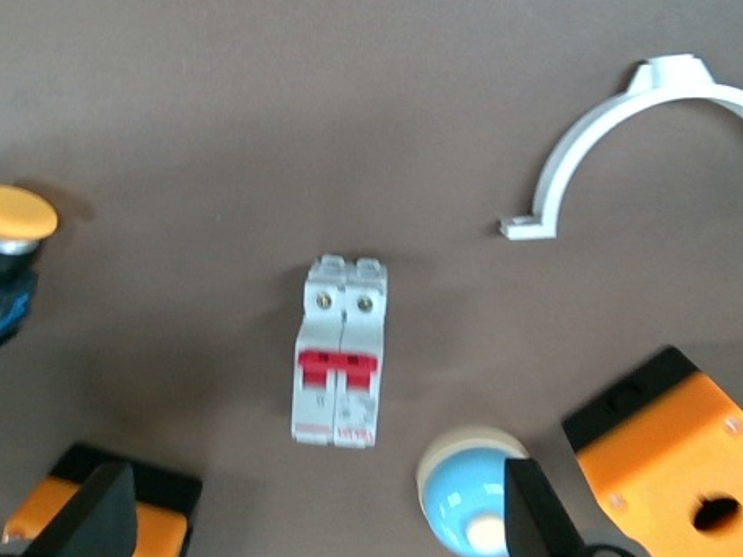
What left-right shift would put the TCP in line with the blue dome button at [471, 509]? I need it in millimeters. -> Right: 65 millimeters
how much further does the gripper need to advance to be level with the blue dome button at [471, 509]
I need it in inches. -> 5.0 inches
